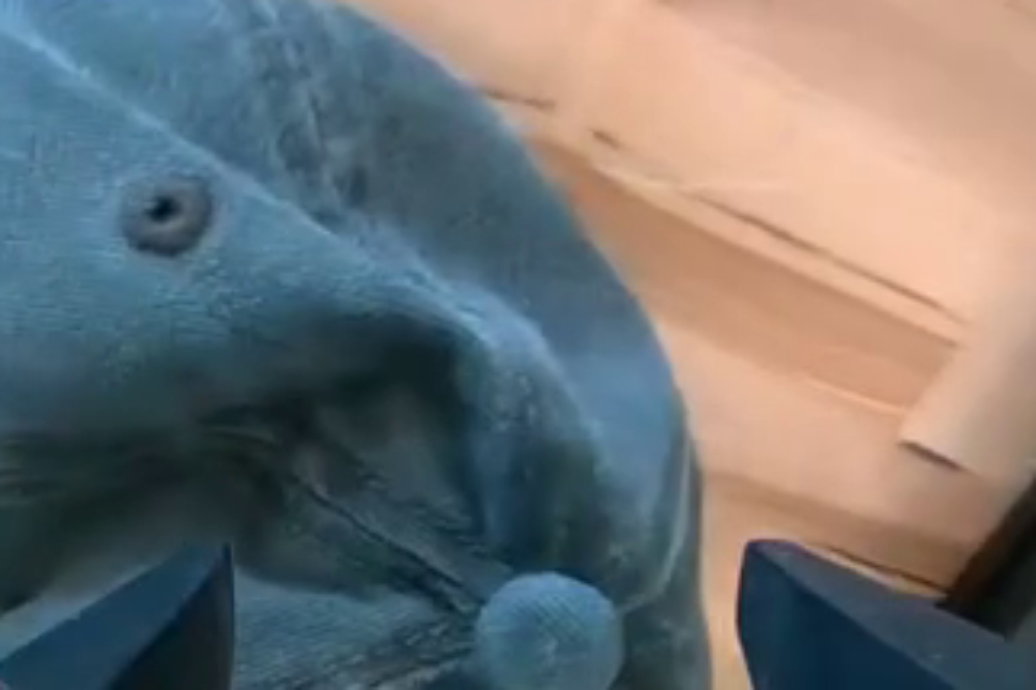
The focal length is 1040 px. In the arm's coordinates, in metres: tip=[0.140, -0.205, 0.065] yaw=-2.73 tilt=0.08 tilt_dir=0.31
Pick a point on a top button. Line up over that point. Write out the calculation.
Top button: pixel (550, 640)
Going straight down, the gripper lands at: (506, 485)
Gap right in the picture ~ 0.006 m
Gap up in the picture ~ -0.018 m
Picture right, in the arm's axes = (cos(yaw), sin(yaw)) = (cos(-2.73), sin(-2.73)) = (-0.916, -0.400)
Picture up, in the arm's axes = (-sin(yaw), cos(yaw)) = (0.400, -0.916)
Move = gap right * picture right + gap up * picture up = 0.006 * (-0.916, -0.400) + (-0.018) * (0.400, -0.916) = (-0.013, 0.014) m
New position = tip + move = (0.140, -0.205) + (-0.013, 0.014) = (0.127, -0.191) m
Distance to move = sqrt((-0.013)**2 + 0.014**2) = 0.019 m
Lined up already (within 0.02 m)? 0.019 < 0.02, so yes
